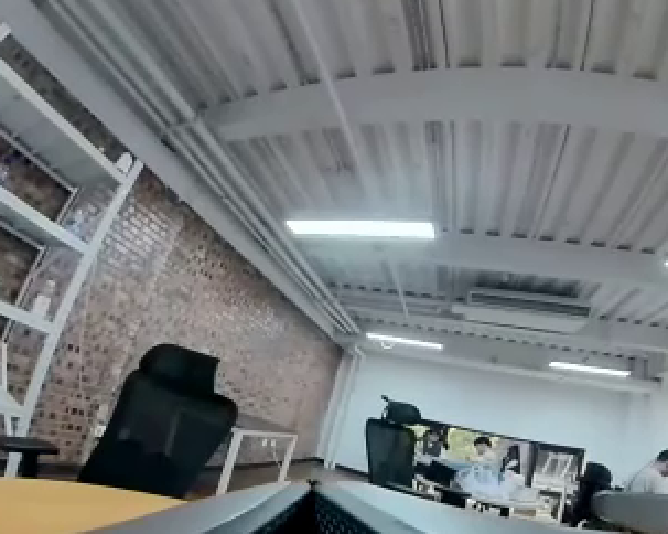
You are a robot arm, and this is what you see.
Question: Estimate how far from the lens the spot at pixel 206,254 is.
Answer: Estimated at 3.0 meters.

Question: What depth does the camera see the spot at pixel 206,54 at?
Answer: The depth is 2.0 meters.

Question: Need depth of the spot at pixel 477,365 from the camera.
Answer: 4.9 meters or so.

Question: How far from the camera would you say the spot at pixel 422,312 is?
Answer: It's 4.6 meters away.

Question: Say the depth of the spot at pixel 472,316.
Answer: The spot at pixel 472,316 sits about 4.0 meters away.

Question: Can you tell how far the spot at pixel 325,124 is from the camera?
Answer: 2.0 meters from the camera.

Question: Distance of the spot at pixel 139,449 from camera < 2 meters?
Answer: yes

